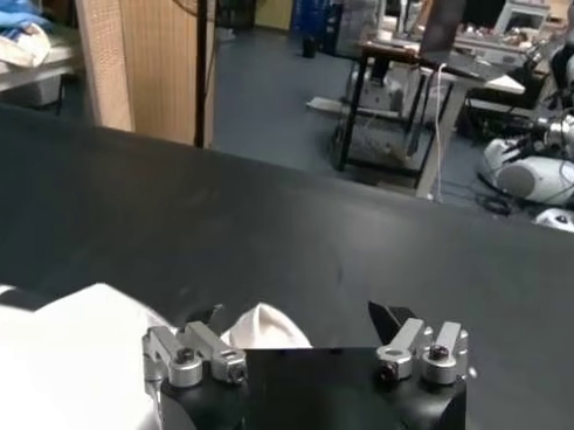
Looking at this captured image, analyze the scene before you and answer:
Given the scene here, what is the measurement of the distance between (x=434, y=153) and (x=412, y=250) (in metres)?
1.29

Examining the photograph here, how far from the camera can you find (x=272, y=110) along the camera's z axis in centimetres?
335.5

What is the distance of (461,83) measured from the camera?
1360 mm

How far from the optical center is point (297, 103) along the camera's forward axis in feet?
11.94

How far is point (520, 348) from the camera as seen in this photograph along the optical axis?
0.33 m

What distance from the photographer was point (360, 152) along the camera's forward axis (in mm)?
2758

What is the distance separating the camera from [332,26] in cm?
606.8

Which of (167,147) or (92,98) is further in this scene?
(92,98)

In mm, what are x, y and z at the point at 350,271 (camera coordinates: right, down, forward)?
(63, 56, 382)

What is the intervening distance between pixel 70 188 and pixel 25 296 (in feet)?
0.57

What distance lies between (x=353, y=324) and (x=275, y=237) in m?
0.13

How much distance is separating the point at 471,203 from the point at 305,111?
1702 mm

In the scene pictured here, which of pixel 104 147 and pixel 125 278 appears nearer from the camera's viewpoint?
pixel 125 278

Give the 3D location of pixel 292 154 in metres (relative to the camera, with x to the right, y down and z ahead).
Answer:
(0.040, -0.411, 2.648)

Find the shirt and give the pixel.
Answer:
(264, 327)

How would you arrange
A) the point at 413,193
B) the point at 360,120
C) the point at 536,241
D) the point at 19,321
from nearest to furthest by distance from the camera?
1. the point at 19,321
2. the point at 536,241
3. the point at 413,193
4. the point at 360,120

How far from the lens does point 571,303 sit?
38.3 centimetres

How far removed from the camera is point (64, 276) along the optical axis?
1.076 feet
